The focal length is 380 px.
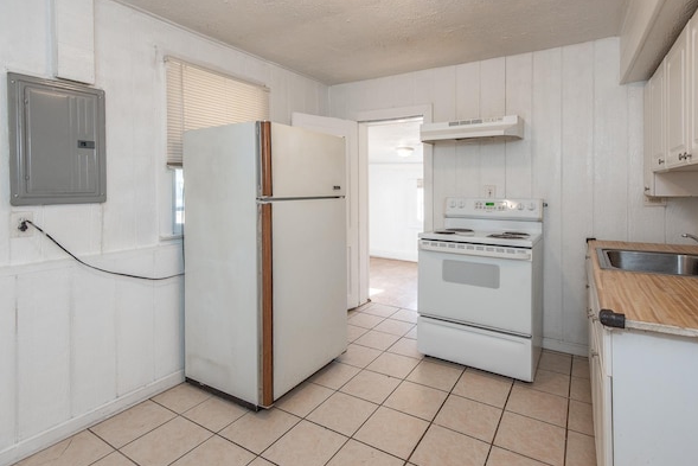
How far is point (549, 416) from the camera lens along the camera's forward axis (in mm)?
2150

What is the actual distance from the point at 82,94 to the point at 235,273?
4.10 ft

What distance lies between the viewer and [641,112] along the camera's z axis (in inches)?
103

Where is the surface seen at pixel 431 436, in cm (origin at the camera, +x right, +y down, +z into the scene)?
(44, 107, 201)

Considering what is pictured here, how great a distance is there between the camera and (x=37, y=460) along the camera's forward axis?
1.90 metres

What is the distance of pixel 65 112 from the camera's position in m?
2.01

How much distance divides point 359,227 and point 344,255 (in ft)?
4.12

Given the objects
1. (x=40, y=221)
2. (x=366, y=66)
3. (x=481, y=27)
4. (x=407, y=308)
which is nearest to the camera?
(x=40, y=221)

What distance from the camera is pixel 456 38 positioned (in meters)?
2.74

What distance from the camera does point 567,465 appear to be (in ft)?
5.80

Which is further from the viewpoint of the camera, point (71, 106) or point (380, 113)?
point (380, 113)

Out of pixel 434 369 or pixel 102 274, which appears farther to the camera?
pixel 434 369

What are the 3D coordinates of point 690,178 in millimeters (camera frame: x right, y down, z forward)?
(2022, -323, 2199)

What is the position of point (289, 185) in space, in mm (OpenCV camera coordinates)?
(-351, -283, 2290)

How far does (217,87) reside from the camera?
283 cm

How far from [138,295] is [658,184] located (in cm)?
327

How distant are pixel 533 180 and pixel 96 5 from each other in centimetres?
314

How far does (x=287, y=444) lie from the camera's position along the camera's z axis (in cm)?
198

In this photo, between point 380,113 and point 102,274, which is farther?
point 380,113

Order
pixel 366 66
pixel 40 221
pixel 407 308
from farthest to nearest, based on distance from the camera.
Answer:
pixel 407 308
pixel 366 66
pixel 40 221

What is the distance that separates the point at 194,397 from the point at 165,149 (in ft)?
5.20

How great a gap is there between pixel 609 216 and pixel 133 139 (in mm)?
3284

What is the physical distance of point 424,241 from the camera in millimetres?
2844
